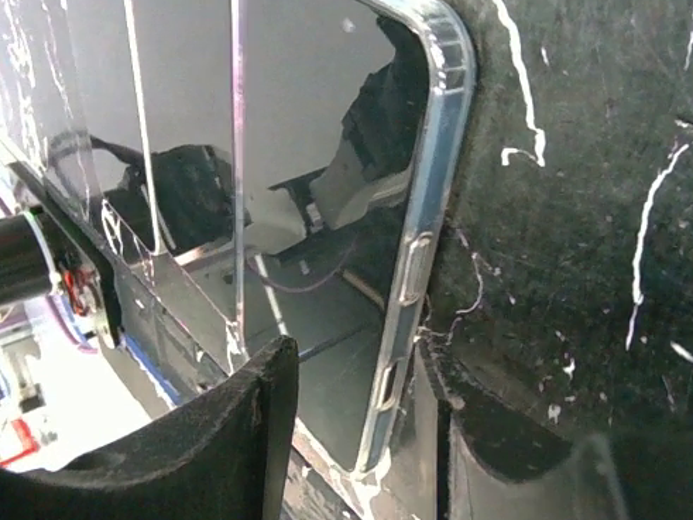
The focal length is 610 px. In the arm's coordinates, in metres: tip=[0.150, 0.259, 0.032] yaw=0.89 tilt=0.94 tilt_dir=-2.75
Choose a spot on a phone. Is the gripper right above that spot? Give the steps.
Phone: pixel (356, 71)
Spot straight below the gripper: (397, 327)
Gap right in the image ≈ -0.011 m
Gap up in the image ≈ 0.062 m
Image right, in the arm's axes = (cos(yaw), sin(yaw)) = (cos(0.89), sin(0.89)) = (0.629, 0.777)
Image up, in the arm's axes = (-sin(yaw), cos(yaw)) = (-0.777, 0.629)
Move = gap right × image right + gap up × image up = -0.011 × (0.629, 0.777) + 0.062 × (-0.777, 0.629) = (-0.055, 0.030) m
Goal = tip + move = (0.150, 0.259) + (-0.055, 0.030) = (0.095, 0.289) m
Length of the move = √((-0.055)² + 0.030²) = 0.063 m
Lined up (within 0.02 m)? 0.063 ≥ 0.02, so no
